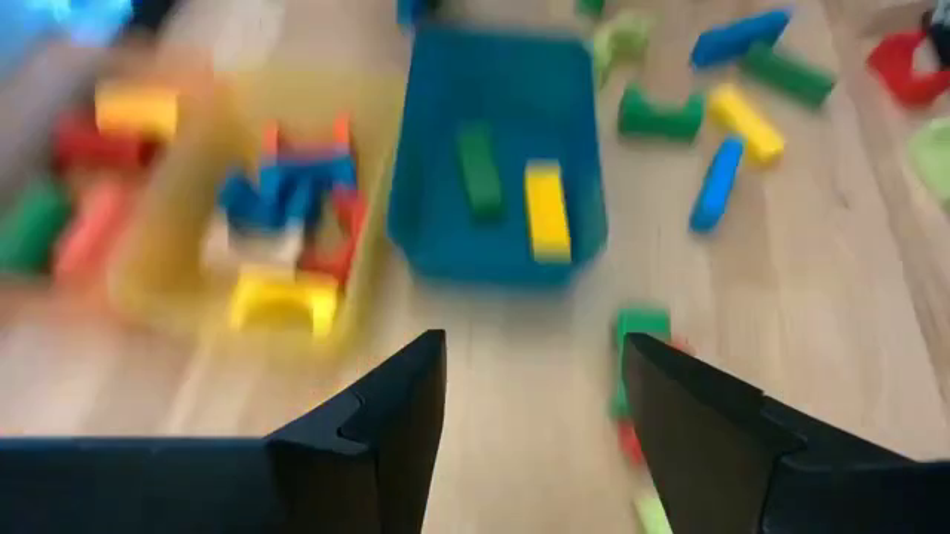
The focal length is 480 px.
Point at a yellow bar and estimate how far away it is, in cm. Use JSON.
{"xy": [548, 208], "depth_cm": 33.3}
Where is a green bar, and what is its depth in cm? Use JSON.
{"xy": [475, 169], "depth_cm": 34.9}
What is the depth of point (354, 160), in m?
0.344
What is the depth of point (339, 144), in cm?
33.8
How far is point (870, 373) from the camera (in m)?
0.307
